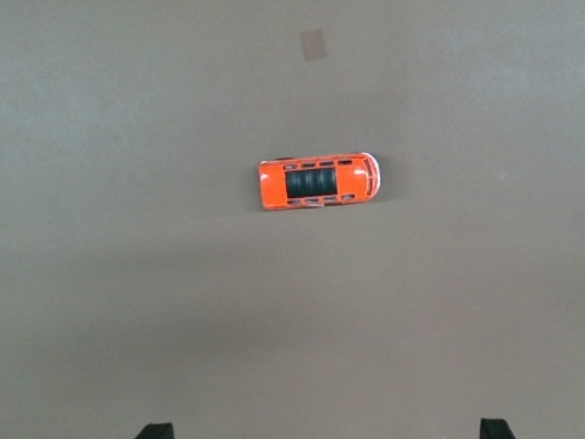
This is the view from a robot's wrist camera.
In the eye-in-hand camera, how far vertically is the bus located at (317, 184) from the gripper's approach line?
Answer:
up 8.2 cm
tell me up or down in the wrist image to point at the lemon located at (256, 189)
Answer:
This image doesn't seem to have a lemon in it.
